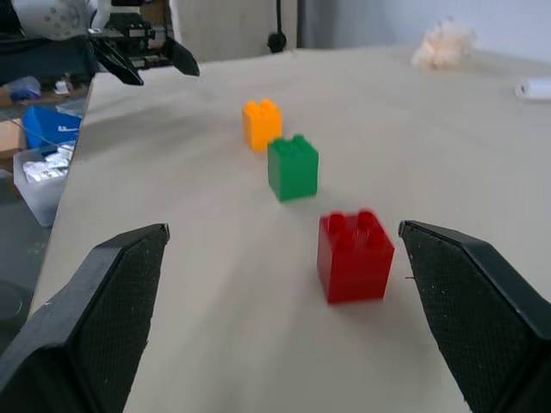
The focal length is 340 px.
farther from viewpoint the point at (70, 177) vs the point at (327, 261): The point at (70, 177).
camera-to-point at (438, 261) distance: 8 cm.
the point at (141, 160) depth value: 33 cm.
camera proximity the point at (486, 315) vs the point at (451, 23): The point at (486, 315).
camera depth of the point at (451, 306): 8 cm.
